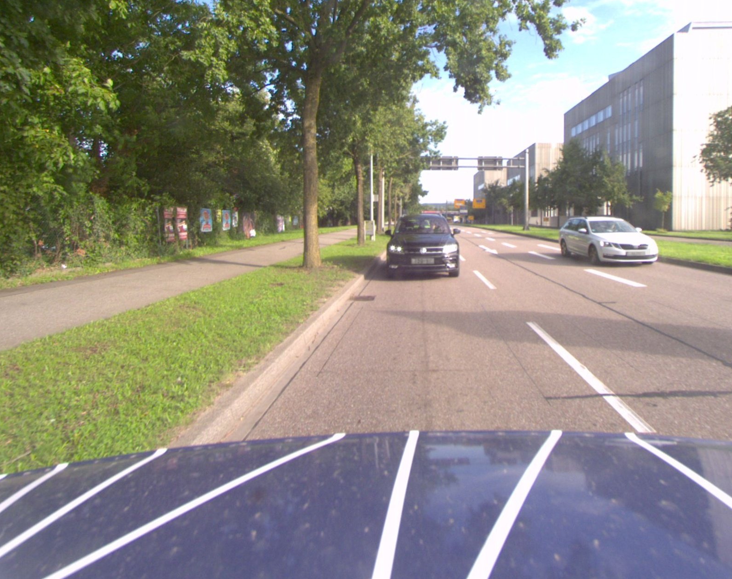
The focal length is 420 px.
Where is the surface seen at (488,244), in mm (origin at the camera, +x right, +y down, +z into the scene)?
(6879, -2464, 22480)

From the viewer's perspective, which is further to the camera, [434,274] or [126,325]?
[434,274]

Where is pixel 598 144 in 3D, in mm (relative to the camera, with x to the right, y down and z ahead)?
(33599, -20592, 54612)

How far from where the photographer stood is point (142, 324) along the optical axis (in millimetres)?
6766

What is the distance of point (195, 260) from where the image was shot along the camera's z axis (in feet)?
48.8

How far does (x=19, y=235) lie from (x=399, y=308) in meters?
7.43

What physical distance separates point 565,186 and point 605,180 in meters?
8.65

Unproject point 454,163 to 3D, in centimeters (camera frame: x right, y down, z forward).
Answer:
(779, -1085, 3462)

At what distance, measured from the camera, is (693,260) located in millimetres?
11192

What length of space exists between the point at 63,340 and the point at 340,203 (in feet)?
187

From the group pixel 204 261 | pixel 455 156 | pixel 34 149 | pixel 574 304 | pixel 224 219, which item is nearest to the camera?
pixel 574 304

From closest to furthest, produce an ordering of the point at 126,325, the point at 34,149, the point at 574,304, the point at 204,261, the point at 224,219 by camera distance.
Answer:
1. the point at 126,325
2. the point at 574,304
3. the point at 34,149
4. the point at 204,261
5. the point at 224,219

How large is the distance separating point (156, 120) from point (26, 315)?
7860mm

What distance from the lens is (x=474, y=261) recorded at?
14.9 metres

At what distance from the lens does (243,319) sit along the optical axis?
6855mm

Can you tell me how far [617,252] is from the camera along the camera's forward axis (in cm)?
1172

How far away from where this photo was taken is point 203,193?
55.5 ft

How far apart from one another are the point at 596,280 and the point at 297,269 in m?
8.24

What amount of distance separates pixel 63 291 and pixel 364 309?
611cm

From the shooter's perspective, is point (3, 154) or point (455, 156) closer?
point (3, 154)

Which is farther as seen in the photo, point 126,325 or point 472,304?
point 472,304

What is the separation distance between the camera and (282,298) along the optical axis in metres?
8.34

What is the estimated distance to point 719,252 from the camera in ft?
42.9
